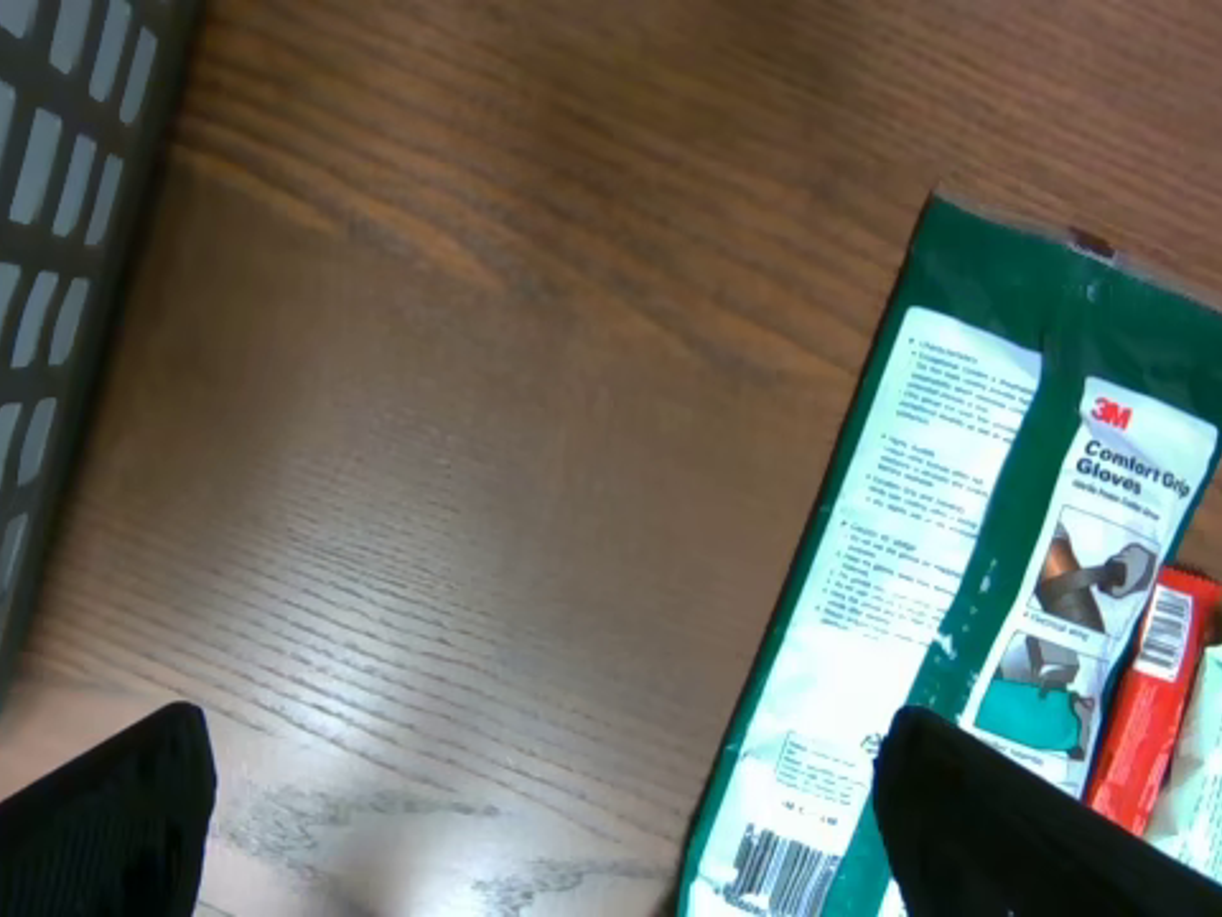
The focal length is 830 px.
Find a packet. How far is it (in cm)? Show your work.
Pixel: (1032, 436)
Edges: (798, 549), (1110, 666)
Apparent size = sqrt((1110 - 798)^2 + (666 - 549)^2) = 333 px
Physical size: about 12.0 cm
Distance = focal length * physical size / apparent size = 830 * 12.0 / 333 = 29.9 cm
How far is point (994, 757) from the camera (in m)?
0.079
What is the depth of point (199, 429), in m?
0.292
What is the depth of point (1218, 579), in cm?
31.2
